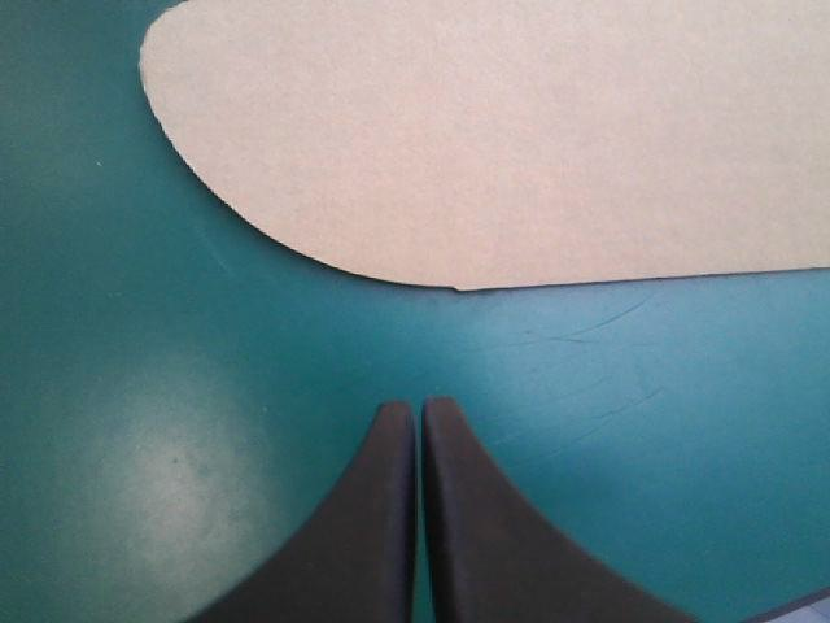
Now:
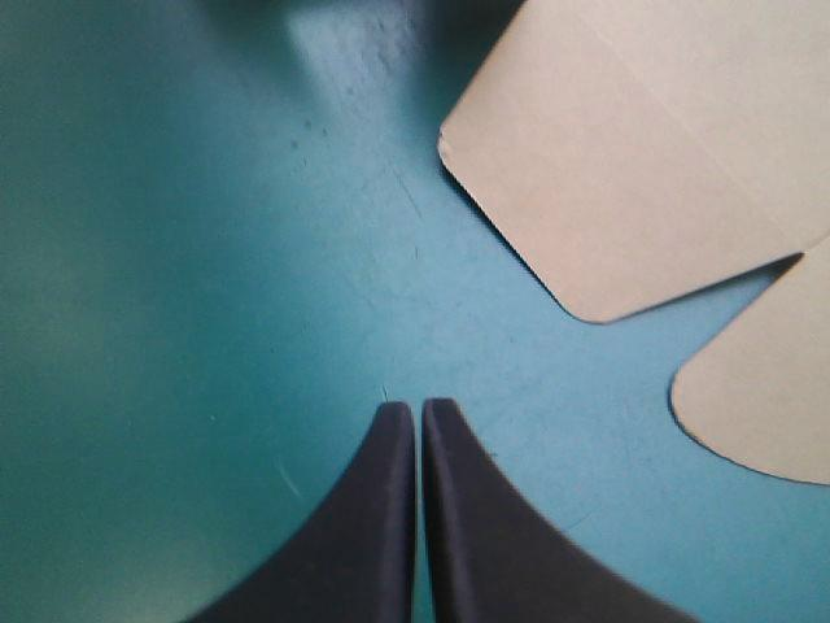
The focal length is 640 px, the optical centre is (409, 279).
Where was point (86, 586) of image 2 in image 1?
out of view
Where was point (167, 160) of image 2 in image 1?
out of view
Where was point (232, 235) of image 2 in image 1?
out of view
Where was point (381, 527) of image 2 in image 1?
on the gripper
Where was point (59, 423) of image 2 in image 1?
out of view
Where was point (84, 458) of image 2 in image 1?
out of view
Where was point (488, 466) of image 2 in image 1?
on the gripper
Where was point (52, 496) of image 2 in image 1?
out of view
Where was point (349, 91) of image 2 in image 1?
out of view
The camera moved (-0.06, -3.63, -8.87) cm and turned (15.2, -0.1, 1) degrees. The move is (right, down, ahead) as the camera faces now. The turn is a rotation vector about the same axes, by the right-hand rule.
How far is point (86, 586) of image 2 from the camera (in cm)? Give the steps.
Same point in image 1: out of view, so can't triangulate
Depth ~ 26.1 cm
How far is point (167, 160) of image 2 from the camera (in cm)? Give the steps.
Same point in image 1: out of view, so can't triangulate
Depth ~ 32.3 cm
